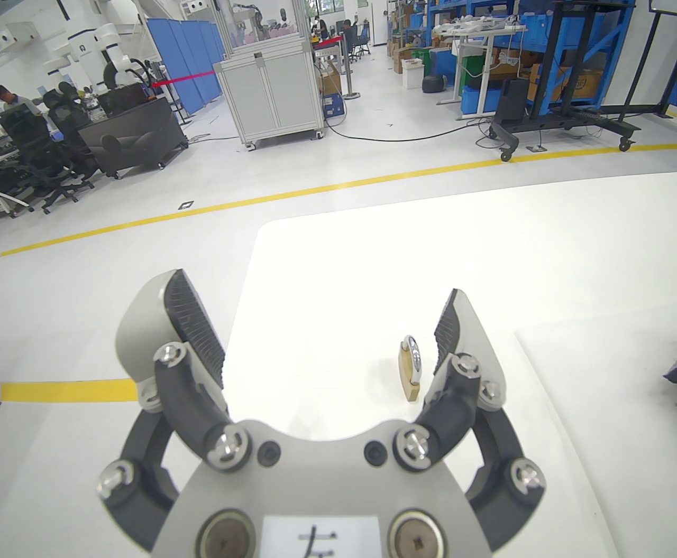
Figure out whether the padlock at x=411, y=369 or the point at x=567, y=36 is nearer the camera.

the padlock at x=411, y=369

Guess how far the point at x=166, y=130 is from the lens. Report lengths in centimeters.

about 324.2 centimeters

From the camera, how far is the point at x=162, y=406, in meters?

about 0.067 meters

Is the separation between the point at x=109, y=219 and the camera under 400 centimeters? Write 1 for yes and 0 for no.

1

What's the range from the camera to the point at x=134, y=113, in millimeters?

about 2760 millimeters

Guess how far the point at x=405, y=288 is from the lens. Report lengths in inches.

about 12.7 inches

